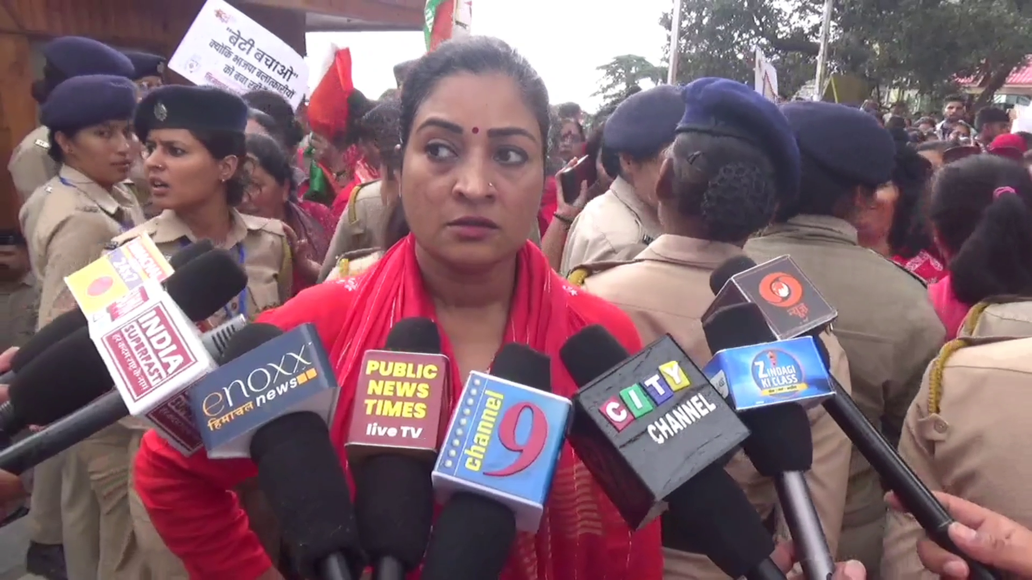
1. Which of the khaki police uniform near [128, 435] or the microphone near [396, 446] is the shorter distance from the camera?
the microphone
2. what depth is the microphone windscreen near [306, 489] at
83.9 cm
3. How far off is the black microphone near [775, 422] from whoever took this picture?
93.3 cm
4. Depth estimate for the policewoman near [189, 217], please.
184.4 cm
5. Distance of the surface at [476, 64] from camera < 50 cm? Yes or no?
no
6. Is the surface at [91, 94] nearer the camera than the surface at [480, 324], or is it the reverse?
the surface at [480, 324]
